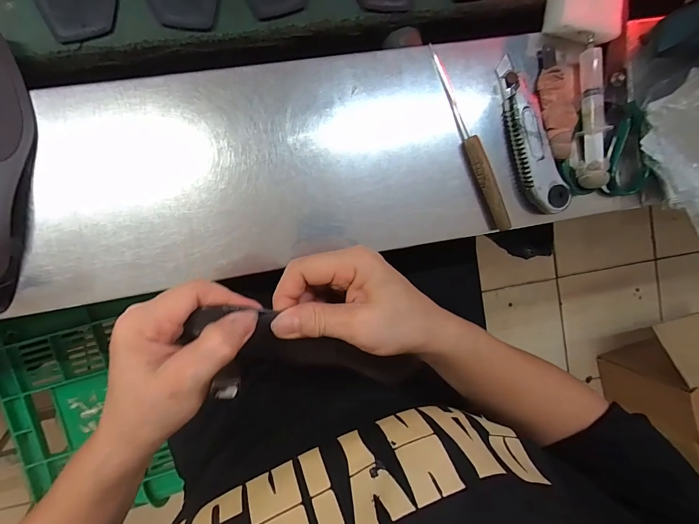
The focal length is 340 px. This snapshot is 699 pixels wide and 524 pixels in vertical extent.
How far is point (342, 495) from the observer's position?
0.625 ft

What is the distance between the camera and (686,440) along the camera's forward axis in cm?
99.2

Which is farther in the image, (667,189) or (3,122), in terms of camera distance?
(667,189)

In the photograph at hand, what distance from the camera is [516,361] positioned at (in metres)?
0.280

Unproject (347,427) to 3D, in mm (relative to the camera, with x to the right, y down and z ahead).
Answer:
(-2, 109, 227)

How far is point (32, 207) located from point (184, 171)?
14.1 cm

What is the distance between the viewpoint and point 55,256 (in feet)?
1.042

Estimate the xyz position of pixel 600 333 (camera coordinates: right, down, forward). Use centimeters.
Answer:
(92.0, 26.1, 126.3)

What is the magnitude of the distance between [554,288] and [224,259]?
1300 mm

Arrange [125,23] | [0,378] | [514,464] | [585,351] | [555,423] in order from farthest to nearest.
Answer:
[585,351] > [0,378] > [125,23] > [555,423] > [514,464]

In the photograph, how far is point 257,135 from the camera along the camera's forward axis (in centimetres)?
33.3

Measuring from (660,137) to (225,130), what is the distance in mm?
449

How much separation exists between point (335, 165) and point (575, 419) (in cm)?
30.3

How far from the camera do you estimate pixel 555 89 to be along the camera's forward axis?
1.144 ft

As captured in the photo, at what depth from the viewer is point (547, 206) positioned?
0.356 m

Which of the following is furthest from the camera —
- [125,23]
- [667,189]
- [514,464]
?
[667,189]

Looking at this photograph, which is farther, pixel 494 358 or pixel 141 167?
pixel 141 167

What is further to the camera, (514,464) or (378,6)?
(378,6)

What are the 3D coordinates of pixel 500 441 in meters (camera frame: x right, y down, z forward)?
(0.097, 0.115, 0.221)

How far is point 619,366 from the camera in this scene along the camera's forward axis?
3.887 ft

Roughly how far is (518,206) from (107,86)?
1.404 ft

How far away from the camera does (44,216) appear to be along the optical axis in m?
0.319

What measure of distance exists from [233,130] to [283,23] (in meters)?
0.127
